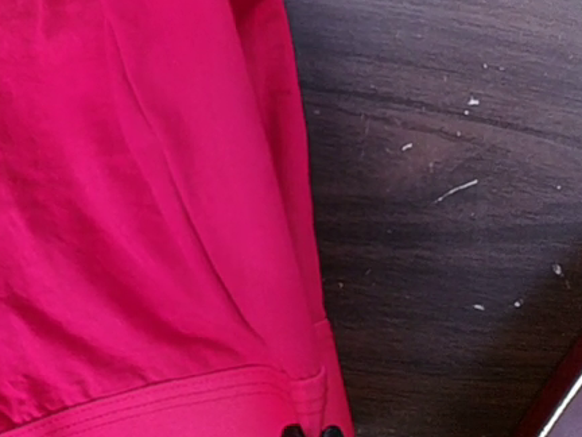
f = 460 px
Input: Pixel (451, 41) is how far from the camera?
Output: 0.126 m
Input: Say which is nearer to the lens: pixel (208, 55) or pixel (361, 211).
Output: Pixel (208, 55)
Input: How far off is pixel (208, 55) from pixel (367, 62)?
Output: 0.051 m
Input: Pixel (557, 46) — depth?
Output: 0.122 m
